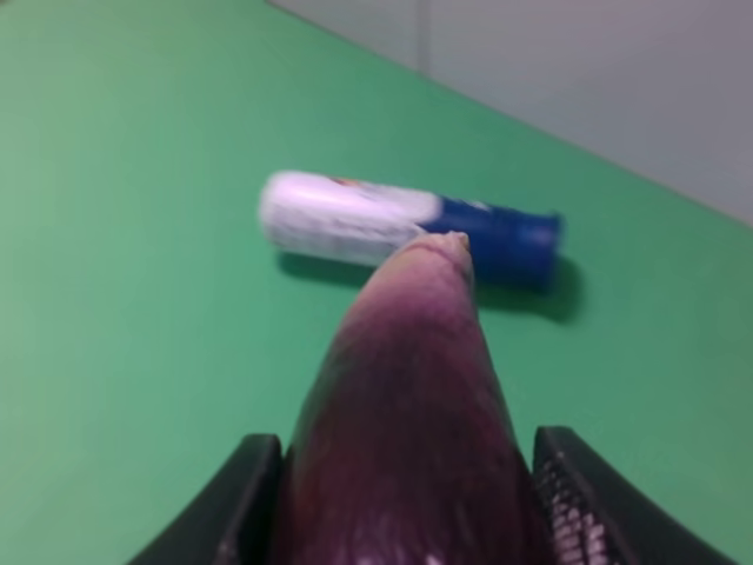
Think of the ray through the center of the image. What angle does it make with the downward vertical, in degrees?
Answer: approximately 36°
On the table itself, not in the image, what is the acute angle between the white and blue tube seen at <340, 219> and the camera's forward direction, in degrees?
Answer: approximately 79°
